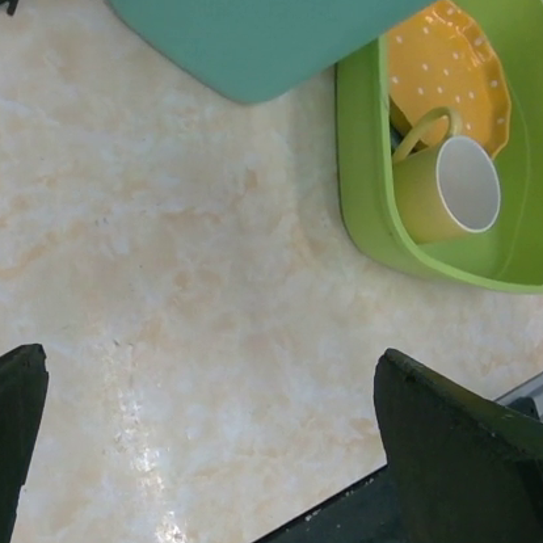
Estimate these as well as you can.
Scanning the photo from its right edge to its left, does the centre come after or before the plate @ (443, 63)?
=> after
For someone standing behind the camera and looking the same way, is the plate @ (443, 63) to their left or right?
=> right
